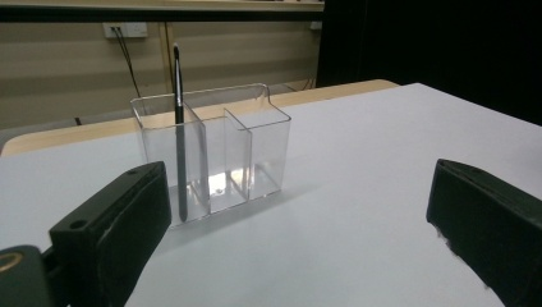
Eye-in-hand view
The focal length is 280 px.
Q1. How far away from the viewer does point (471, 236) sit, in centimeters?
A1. 7.6 cm.

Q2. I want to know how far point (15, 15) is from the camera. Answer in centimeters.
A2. 75.0 cm.

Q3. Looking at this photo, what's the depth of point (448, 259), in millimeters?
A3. 241 mm.

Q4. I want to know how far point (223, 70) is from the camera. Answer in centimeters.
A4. 157.5 cm.

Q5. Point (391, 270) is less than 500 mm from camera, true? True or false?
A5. True.

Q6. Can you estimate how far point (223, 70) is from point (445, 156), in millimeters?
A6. 1379 mm.

